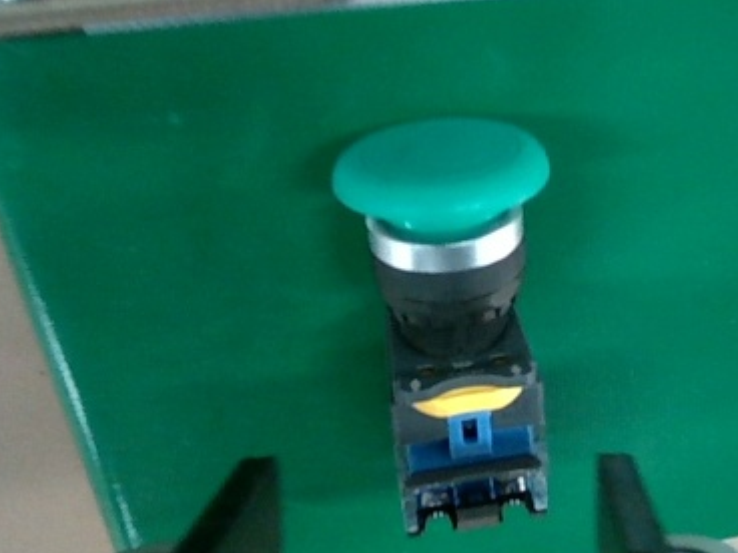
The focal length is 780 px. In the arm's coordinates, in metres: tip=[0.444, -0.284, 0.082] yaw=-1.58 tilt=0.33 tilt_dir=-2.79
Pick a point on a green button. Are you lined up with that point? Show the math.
Green button: at (438, 179)
Spot straight below the gripper: (438, 490)
Error right in the image ≈ 0.003 m
Error up in the image ≈ 0.067 m
Image right, in the arm's axes = (cos(yaw), sin(yaw)) = (cos(-1.58), sin(-1.58)) = (-0.009, -1.000)
Image up, in the arm's axes = (-sin(yaw), cos(yaw)) = (1.000, -0.009)
Move = error right * image right + error up * image up = 0.003 * (-0.009, -1.000) + 0.067 * (1.000, -0.009) = (0.067, -0.004) m
Goal = tip + move = (0.444, -0.284) + (0.067, -0.004) = (0.511, -0.288) m
Length of the move = sqrt(0.067^2 + (-0.004)^2) = 0.067 m
Lined up (within 0.02 m)? 0.067 >= 0.02, so no
